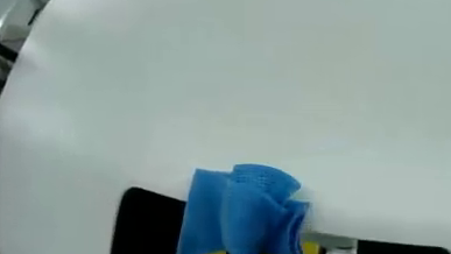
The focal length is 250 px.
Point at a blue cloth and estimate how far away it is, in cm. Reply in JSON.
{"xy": [241, 211], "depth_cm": 10.5}
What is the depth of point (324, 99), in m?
0.145
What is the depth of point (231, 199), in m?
0.108
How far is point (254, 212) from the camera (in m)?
0.105
